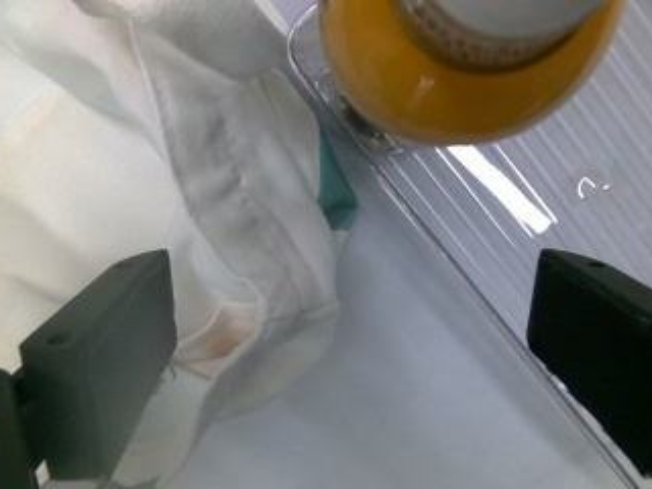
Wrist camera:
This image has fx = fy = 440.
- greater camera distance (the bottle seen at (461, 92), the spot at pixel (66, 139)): spot at pixel (66, 139)
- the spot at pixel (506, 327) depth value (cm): 23.3
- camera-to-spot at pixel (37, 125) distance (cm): 22.3
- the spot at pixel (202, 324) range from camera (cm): 19.6
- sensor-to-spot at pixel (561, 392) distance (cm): 23.9
